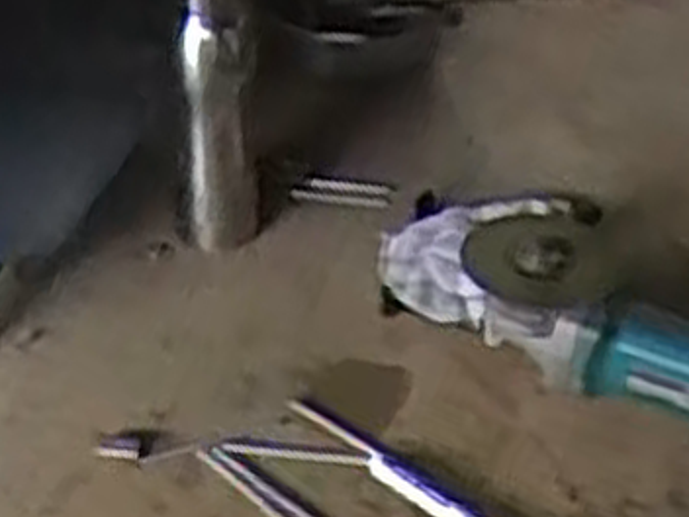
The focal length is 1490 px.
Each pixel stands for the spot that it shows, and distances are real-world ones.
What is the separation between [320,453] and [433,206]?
0.286 meters

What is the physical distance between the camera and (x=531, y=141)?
129.9 centimetres

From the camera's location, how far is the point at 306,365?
1.072 metres

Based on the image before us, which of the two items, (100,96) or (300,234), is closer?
(300,234)

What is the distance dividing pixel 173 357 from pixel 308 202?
0.655 feet

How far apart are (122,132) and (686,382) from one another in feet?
1.915

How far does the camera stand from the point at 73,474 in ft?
3.171

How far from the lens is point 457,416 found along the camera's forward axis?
3.347 ft

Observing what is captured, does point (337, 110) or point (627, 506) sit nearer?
point (627, 506)

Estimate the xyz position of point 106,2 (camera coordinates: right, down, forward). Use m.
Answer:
(-0.255, -0.274, 1.595)

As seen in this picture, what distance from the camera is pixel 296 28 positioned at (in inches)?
51.32

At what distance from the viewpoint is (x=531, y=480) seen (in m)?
0.974

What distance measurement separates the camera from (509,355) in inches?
40.92

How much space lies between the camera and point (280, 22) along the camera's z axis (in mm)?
1314

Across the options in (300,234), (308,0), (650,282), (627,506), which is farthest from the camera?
(308,0)

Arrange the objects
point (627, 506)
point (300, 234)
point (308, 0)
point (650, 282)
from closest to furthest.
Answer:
point (627, 506), point (650, 282), point (300, 234), point (308, 0)

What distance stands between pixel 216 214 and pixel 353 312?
13.5cm

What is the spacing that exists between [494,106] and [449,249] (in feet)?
0.777

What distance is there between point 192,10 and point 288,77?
0.289 metres

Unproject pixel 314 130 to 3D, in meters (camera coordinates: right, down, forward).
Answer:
(-0.028, -0.117, 1.368)

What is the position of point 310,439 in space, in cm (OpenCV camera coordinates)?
(-2.3, 12.2, 99.6)

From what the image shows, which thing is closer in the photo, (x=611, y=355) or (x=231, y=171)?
(x=611, y=355)

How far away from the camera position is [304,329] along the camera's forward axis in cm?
109.3
